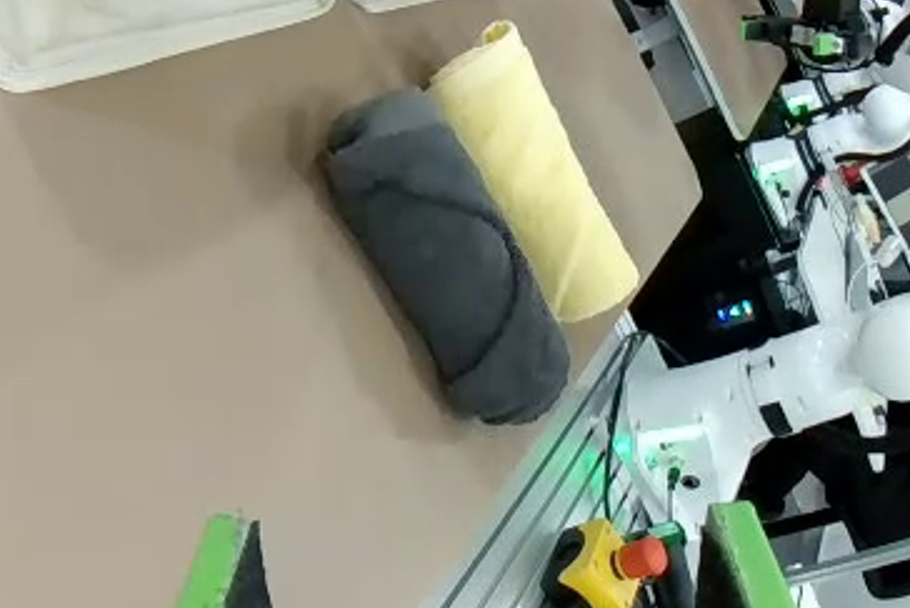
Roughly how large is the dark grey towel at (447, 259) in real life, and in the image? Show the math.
Physical size ≈ 20.4 cm
Edges: (361, 107), (537, 416)
Apparent size = √((537 − 361)² + (416 − 107)²) = 356 px
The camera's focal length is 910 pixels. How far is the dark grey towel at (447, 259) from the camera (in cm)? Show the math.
Distance = focal length × physical size / apparent size = 910 × 20.4 / 356 = 52.1 cm
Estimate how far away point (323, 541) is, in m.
0.43
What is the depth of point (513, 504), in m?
0.83
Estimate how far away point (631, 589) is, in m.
0.82
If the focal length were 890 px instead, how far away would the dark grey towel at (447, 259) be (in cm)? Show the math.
Distance = focal length × physical size / apparent size = 890 × 20.4 / 356 = 51.0 cm
